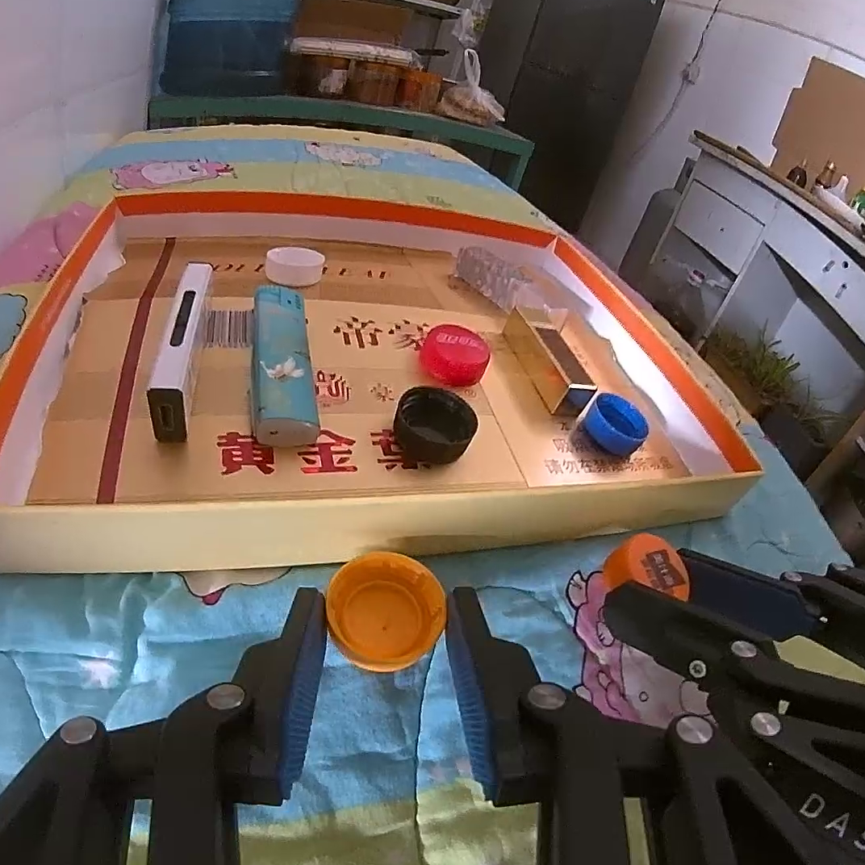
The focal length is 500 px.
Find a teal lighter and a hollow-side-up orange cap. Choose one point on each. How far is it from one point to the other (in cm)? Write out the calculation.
Teal lighter: pixel (282, 367), depth ≈ 17.4 cm
Hollow-side-up orange cap: pixel (388, 621), depth ≈ 12.6 cm
Gap across the image ≈ 8.6 cm
Depth gap = 17.4 − 12.6 = 4.8 cm
Total distance = √(gap across the image² + depth gap²) = √(8.6² + 4.8²) = 9.8 cm
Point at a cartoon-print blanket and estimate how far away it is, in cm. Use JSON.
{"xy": [15, 662], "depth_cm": 10.0}
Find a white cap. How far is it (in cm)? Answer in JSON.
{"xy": [295, 266], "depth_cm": 23.0}
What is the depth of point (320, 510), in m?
0.12
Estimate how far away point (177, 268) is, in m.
0.24
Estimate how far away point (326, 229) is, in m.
0.28
